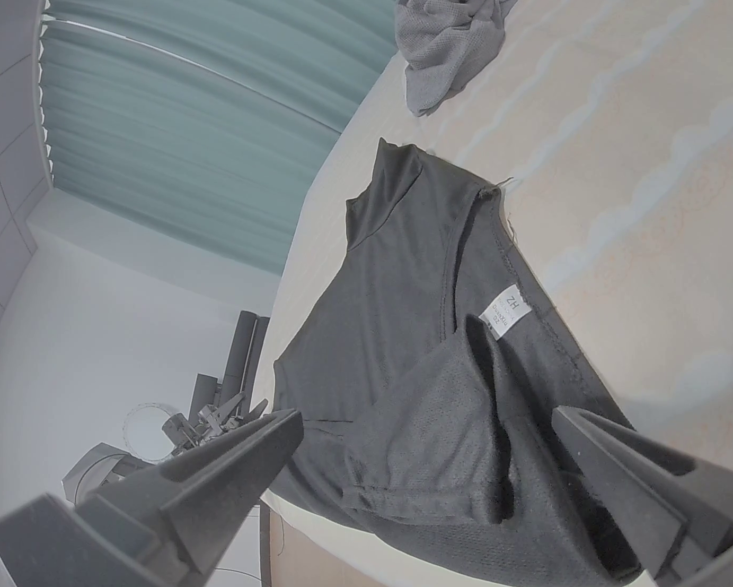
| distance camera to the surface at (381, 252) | 298 mm |
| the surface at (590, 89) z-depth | 107 mm |
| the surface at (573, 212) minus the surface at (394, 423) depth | -59 mm |
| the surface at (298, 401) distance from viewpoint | 429 mm |
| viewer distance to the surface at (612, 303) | 86 mm |
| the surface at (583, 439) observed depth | 57 mm |
